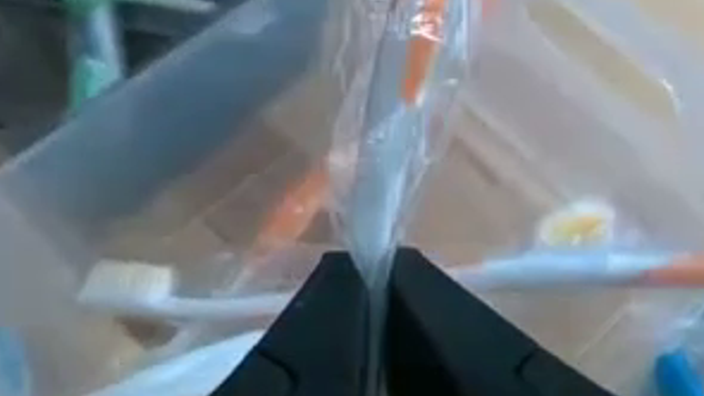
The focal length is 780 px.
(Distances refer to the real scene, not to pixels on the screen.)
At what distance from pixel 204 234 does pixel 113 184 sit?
43mm

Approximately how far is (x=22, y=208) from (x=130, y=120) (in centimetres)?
3.8

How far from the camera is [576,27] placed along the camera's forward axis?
12.24 inches

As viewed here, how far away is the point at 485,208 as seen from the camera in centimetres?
27.8

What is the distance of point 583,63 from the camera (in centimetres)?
30.5

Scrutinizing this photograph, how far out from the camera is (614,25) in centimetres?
31.2

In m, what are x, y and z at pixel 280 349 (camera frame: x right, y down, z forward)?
(-0.007, 0.014, 0.074)

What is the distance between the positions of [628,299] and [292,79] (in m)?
0.134

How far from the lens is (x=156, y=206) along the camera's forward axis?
26.9cm

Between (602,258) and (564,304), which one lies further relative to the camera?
(564,304)

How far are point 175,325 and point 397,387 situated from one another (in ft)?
0.505

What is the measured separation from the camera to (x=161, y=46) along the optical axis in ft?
0.922

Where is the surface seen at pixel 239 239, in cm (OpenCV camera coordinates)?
(-3.9, 1.4, 26.8)

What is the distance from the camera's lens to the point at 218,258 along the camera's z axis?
0.849ft

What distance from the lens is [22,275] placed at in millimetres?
219

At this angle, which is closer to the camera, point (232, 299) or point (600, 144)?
point (232, 299)

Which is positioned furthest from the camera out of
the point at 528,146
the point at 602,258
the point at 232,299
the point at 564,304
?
the point at 528,146

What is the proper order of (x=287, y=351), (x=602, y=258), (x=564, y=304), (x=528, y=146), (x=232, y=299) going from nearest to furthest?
(x=287, y=351) → (x=602, y=258) → (x=232, y=299) → (x=564, y=304) → (x=528, y=146)

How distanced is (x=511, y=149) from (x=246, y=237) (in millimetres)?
102

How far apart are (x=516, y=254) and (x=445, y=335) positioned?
200 millimetres

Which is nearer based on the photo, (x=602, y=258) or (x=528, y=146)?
(x=602, y=258)

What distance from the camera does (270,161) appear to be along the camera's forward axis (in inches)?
11.05

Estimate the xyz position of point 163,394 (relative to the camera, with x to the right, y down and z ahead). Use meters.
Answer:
(-0.050, 0.052, 0.204)
